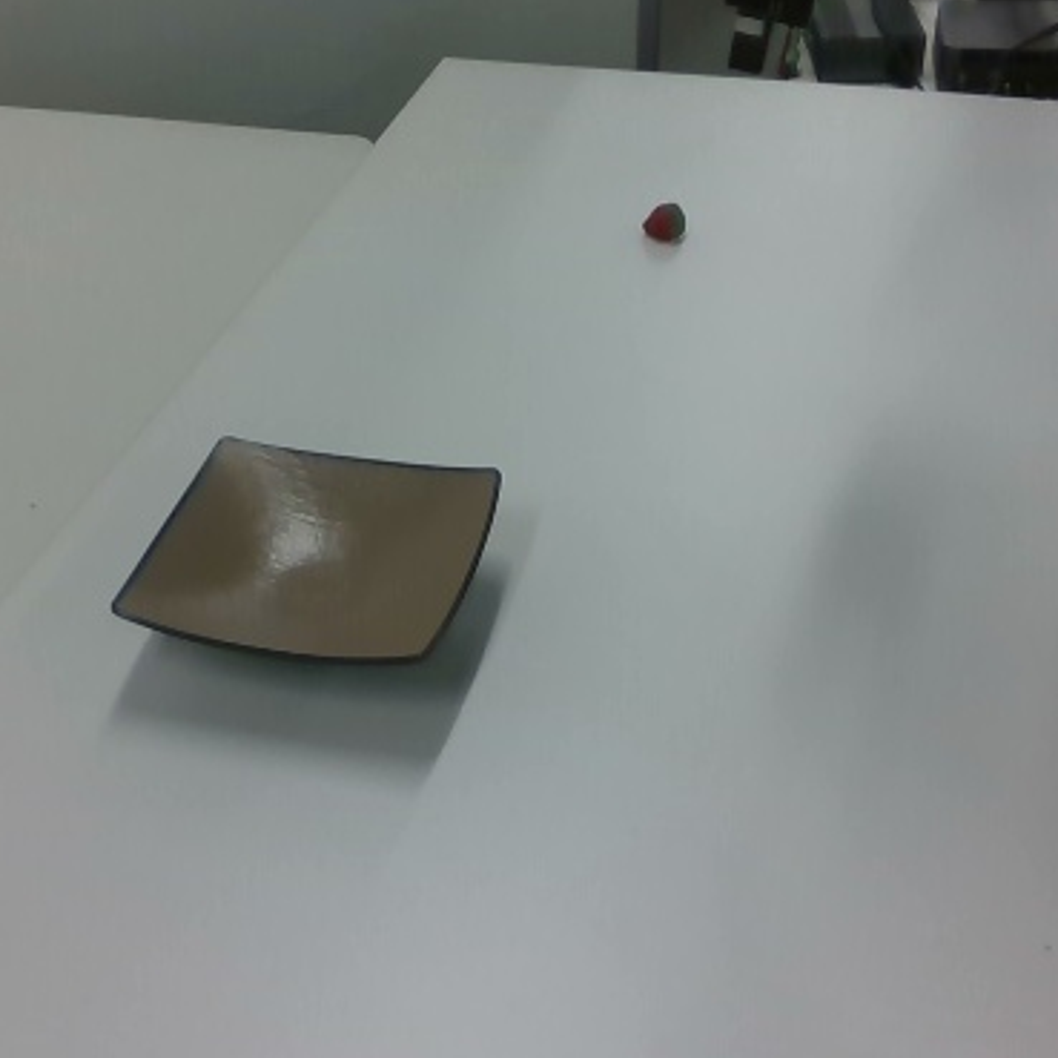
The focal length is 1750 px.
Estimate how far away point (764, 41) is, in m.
1.072
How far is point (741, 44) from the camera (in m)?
1.072
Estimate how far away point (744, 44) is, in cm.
107.1
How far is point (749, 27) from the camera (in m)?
1.068
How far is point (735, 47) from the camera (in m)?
1.075
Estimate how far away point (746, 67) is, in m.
1.086
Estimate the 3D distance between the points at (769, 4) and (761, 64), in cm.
5.0
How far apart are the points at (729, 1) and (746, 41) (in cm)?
3.5
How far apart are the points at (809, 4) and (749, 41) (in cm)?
10.0
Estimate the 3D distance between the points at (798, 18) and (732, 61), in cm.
9.9
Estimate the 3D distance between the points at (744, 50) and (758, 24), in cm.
2.0
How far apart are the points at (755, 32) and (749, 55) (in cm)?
1.5
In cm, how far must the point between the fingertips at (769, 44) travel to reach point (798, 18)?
4.4
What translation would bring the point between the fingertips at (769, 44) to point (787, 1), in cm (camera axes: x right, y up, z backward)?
1.7, 3.5, -2.4
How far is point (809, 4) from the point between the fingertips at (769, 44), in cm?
4.7
